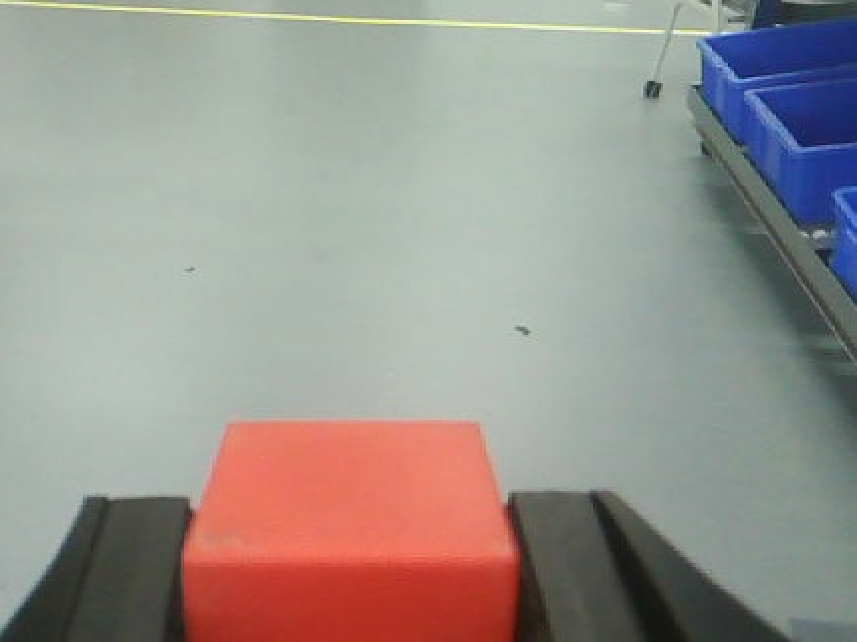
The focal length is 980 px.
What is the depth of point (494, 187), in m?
2.484
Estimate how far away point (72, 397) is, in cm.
174.0
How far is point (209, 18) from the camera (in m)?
3.745
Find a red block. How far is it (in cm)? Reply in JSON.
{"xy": [354, 557], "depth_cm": 9.7}
